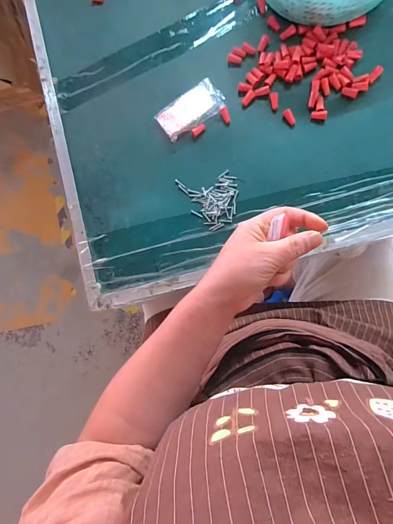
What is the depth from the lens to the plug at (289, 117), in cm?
46.5
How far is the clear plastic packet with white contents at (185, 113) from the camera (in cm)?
48.2
